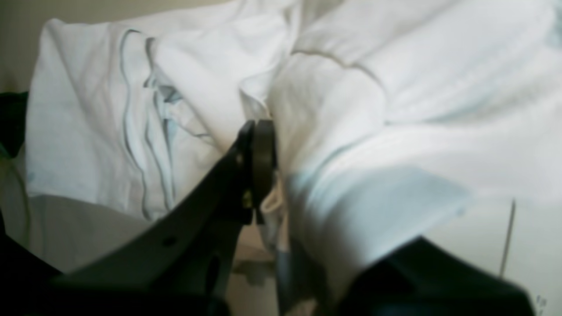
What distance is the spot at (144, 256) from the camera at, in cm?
5.1
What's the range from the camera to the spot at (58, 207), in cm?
30.2
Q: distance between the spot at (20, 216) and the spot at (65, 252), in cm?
10.5
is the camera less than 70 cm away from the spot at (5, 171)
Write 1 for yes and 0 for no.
1
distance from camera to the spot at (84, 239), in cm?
28.6
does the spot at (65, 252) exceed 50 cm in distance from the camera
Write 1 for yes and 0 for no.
0
